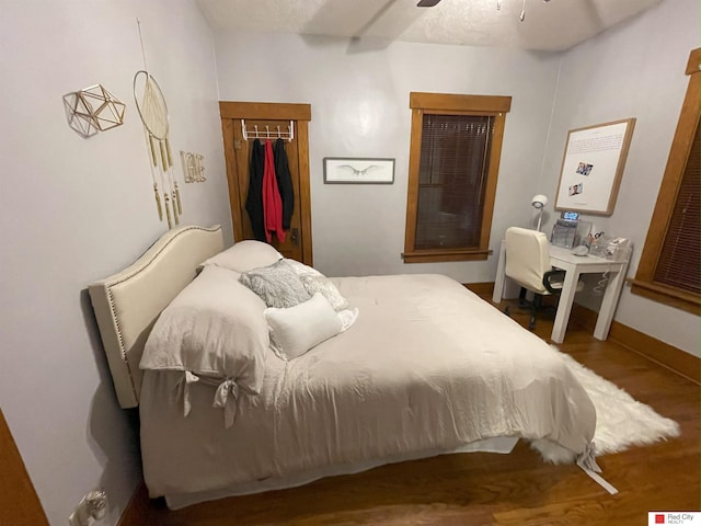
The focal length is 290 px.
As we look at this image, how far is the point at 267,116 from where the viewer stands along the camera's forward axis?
2.77m

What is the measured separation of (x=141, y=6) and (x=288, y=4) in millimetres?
1235

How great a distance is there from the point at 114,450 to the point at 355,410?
0.92 meters

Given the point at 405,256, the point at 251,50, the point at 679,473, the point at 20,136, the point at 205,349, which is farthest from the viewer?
the point at 405,256

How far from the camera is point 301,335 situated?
4.47 ft

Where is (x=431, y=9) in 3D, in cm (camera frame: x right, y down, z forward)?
(63, -199, 226)

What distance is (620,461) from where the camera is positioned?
58.4 inches

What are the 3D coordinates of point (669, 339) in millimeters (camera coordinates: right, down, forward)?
(2431, 580, 2191)

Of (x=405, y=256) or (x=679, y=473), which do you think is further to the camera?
(x=405, y=256)

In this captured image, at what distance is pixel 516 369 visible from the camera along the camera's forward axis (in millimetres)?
1290

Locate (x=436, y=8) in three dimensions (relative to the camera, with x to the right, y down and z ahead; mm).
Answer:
(669, -1982, 2240)

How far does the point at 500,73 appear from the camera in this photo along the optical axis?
301 cm

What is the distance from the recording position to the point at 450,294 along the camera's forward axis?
2.03 meters

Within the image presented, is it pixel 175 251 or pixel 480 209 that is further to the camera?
pixel 480 209

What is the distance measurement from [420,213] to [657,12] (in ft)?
7.64

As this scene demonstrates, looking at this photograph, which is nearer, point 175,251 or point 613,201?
point 175,251

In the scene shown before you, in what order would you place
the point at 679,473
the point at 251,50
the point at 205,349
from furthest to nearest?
1. the point at 251,50
2. the point at 679,473
3. the point at 205,349

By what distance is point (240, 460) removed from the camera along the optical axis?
114 centimetres

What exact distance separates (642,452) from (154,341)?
2.41 m

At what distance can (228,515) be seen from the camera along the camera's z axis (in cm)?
124

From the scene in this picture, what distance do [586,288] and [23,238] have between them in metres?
3.83

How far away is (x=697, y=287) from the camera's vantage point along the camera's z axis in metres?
2.04

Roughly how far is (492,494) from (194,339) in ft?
4.86
